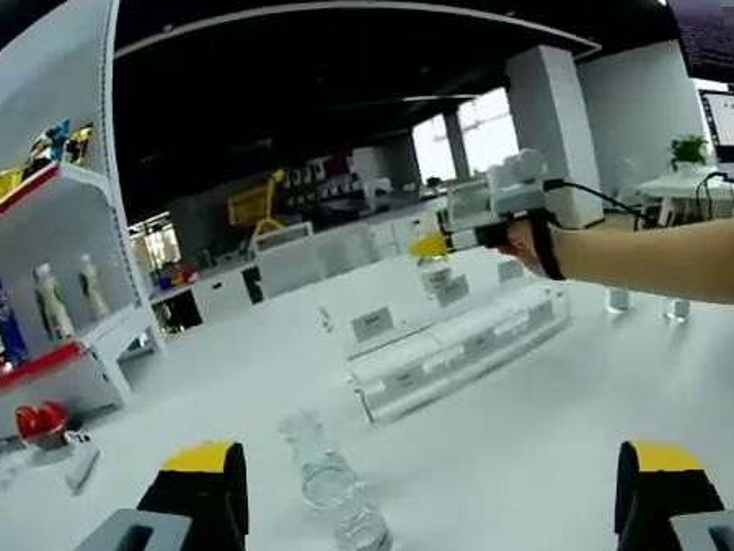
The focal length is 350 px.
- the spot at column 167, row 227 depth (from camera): 15 ft
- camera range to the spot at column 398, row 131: 18 ft
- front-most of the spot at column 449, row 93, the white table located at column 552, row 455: the white table located at column 552, row 455
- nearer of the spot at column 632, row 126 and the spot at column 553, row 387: the spot at column 553, row 387
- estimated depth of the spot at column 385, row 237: 9 ft
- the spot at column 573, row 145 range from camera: 12 ft
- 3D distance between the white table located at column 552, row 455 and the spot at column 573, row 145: 15 ft
